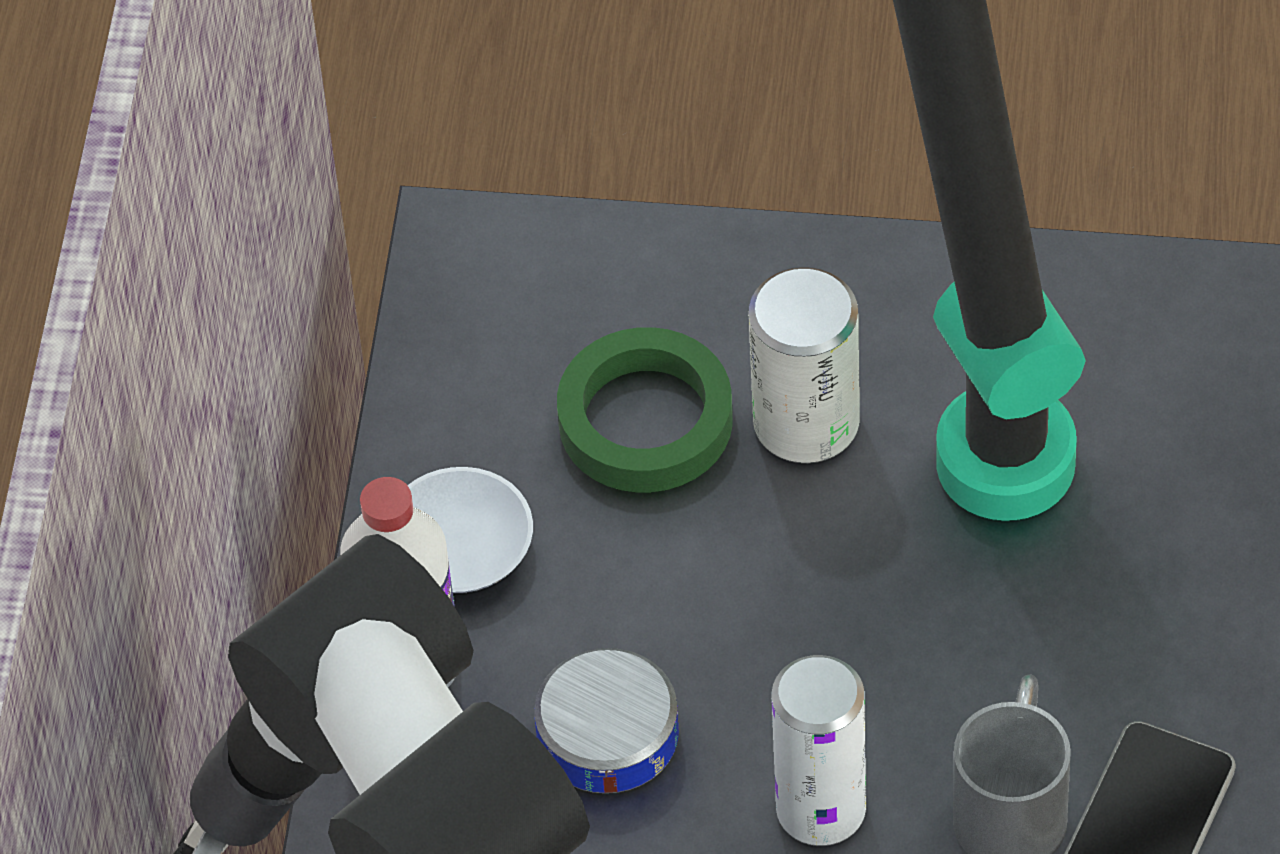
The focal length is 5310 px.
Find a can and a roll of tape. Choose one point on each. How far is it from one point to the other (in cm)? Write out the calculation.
Can: pixel (804, 364), depth ≈ 319.0 cm
Roll of tape: pixel (637, 357), depth ≈ 331.5 cm
Difference in the image plane ≈ 10.1 cm
Depth difference = 331.5 − 319.0 = 12.5 cm
Total distance = √(difference in the image plane² + depth difference²) = √(10.1² + 12.5²) = 16.1 cm
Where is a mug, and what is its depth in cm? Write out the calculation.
Pixel: (1011, 778)
Opposite edges: (954, 764), (1069, 764)
Apparent size = 1069 − 954 = 115 px
Actual size ≈ 6.7 cm
Depth = focal length × actual size ÷ apparent size = 5310 × 6.7 ÷ 115 = 309.4 cm
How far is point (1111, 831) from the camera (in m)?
3.11
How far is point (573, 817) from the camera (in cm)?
259.3
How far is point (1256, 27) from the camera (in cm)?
445.4
